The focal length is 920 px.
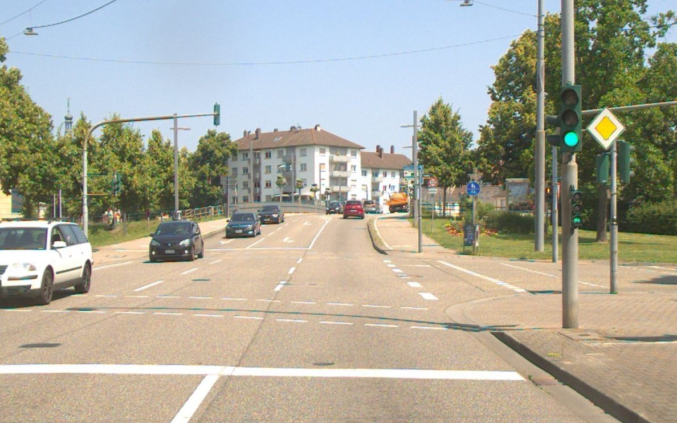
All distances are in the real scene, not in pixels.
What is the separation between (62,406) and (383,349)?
4.42 meters

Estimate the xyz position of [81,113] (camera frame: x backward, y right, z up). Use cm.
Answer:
(-5573, -1555, 562)

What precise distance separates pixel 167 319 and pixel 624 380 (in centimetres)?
747

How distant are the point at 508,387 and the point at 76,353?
16.0ft

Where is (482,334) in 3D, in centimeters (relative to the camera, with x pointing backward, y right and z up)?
(-1264, 199, -161)

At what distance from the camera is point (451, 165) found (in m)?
73.7

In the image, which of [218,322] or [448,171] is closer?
[218,322]

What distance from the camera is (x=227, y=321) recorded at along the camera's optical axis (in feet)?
44.3

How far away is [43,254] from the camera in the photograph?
55.7 feet

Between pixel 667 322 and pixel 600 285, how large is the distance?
28.8 ft

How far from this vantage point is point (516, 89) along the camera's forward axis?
3022 inches

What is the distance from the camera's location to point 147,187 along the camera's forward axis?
61.8 metres

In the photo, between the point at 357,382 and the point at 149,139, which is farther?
the point at 149,139

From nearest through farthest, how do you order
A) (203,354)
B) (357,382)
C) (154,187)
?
(357,382)
(203,354)
(154,187)

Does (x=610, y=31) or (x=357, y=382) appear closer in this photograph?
(x=357, y=382)

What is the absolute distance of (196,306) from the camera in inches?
626

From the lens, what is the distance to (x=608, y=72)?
170ft

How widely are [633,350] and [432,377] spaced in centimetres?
262

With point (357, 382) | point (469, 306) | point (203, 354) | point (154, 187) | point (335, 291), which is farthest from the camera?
point (154, 187)

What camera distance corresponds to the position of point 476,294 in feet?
64.3

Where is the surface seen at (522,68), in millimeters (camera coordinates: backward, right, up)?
(-78149, 15632, 11578)

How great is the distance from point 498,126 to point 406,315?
60.0m

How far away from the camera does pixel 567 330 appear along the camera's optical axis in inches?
472
